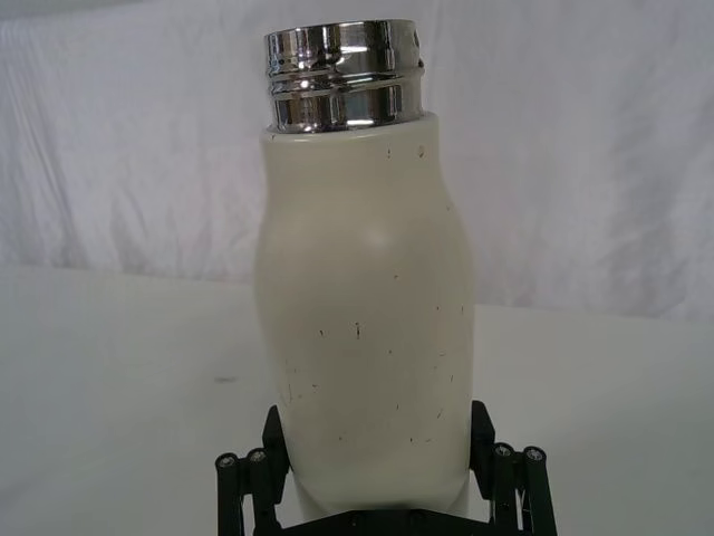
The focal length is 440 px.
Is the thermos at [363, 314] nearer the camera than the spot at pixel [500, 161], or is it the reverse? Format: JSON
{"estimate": "thermos at [363, 314]"}
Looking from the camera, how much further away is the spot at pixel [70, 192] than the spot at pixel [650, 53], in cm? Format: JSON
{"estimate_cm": 24.5}
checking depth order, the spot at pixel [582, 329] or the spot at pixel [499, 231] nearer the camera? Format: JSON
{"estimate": "spot at pixel [582, 329]"}
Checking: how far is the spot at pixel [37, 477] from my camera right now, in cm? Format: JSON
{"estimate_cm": 27.8}
